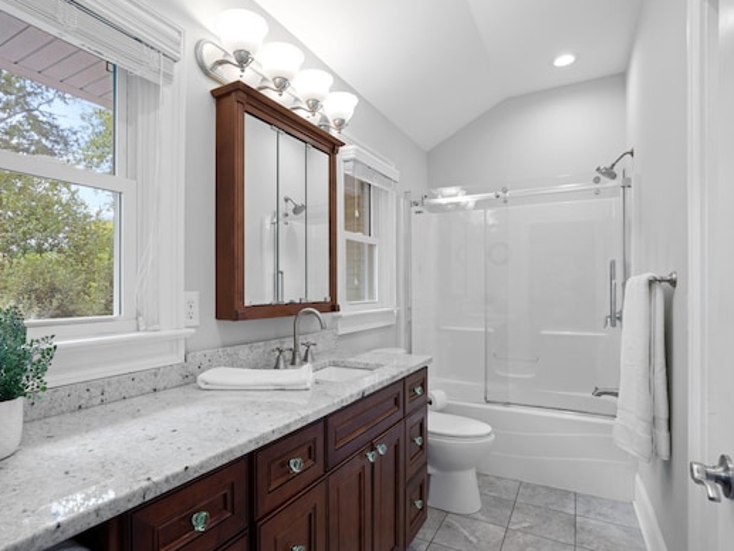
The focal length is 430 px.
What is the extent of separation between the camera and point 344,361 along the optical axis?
7.02 feet

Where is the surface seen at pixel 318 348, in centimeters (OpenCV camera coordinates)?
(-25, 38, 223)

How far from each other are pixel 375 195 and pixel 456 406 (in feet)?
5.27

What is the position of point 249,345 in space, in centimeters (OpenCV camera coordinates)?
(-49, 29, 175)

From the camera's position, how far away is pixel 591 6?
8.22 feet

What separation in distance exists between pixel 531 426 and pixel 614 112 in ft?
7.53

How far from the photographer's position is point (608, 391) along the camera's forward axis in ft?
9.00

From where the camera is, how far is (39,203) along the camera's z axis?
116 cm

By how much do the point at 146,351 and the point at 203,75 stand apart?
3.37 feet

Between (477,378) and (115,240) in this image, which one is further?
(477,378)

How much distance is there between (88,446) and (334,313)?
1.49m

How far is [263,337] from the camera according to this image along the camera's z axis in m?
1.87

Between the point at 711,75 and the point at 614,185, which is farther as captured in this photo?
the point at 614,185

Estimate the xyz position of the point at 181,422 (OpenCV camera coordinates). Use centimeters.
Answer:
(-48, 38, 107)

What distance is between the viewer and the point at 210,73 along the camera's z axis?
5.31ft

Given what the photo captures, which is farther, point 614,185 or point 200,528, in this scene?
point 614,185

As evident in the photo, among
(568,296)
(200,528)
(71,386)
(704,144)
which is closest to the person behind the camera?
(200,528)

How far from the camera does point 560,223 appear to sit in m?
3.15

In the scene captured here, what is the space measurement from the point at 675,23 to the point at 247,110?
1.60 metres

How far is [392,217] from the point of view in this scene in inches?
124

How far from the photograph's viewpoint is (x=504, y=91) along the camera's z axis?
347 centimetres

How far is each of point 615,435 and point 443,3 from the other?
87.7 inches

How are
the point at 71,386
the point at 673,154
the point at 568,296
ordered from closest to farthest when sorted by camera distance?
1. the point at 71,386
2. the point at 673,154
3. the point at 568,296
